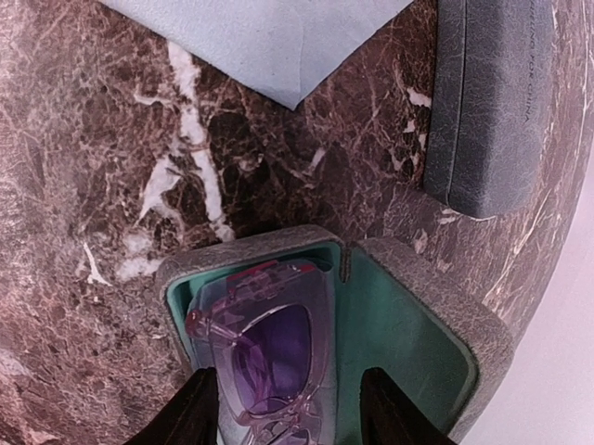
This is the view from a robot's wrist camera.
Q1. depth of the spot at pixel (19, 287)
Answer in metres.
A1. 0.080

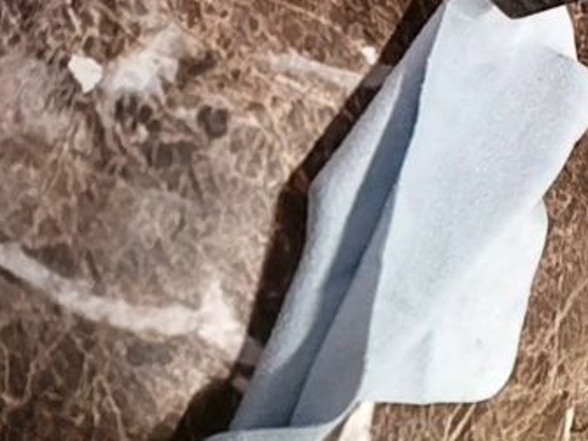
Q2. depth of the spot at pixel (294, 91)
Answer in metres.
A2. 0.106

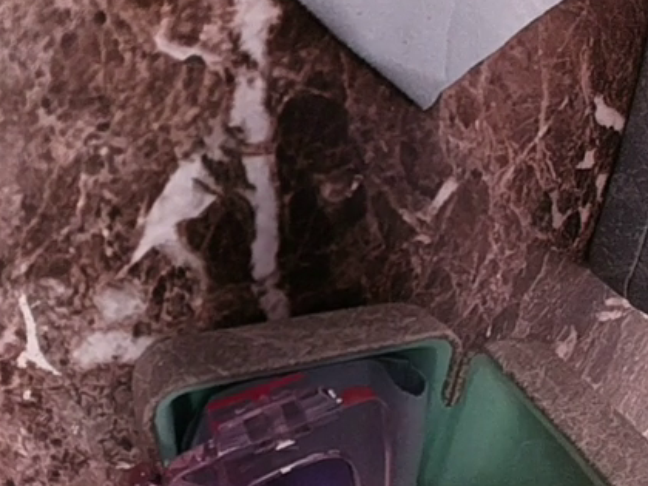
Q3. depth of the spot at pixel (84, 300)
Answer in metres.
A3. 0.086

